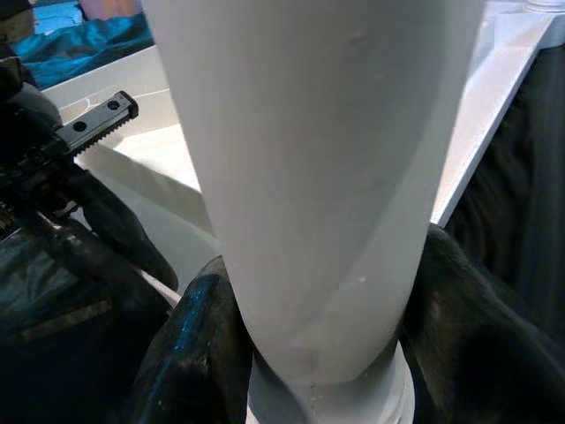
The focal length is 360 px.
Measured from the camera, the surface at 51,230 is 0.142 meters away.
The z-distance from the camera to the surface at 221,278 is 0.068 meters.
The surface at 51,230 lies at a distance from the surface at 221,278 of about 0.109 meters.
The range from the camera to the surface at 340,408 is 0.073 meters.
